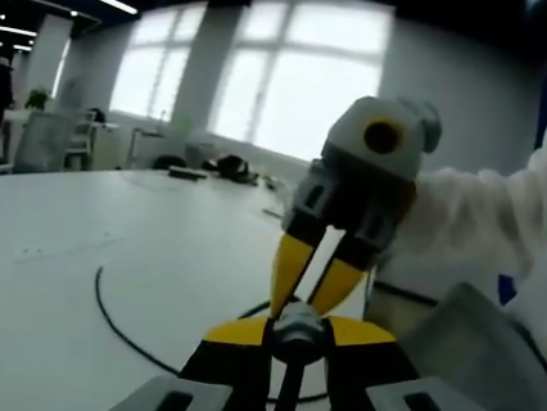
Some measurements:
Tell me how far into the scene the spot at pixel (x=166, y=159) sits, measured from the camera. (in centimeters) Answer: 158.4
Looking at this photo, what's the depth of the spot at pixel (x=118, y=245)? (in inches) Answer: 22.4
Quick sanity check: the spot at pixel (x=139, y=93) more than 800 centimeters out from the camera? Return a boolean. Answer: false
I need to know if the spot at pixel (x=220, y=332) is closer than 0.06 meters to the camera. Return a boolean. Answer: false
